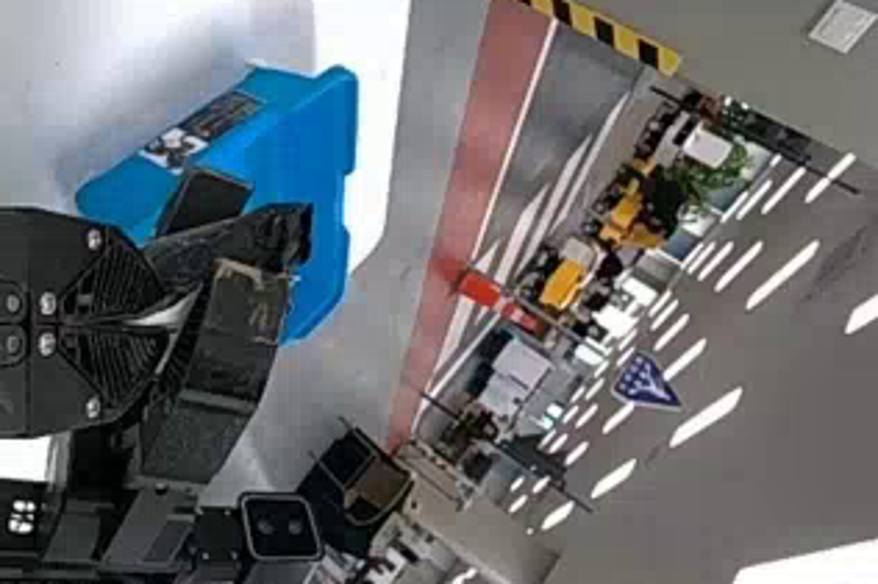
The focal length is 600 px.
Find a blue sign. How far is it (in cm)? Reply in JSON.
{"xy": [643, 387], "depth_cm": 456.5}
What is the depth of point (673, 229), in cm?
869.1
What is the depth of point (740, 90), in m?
2.103
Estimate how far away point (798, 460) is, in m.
3.850
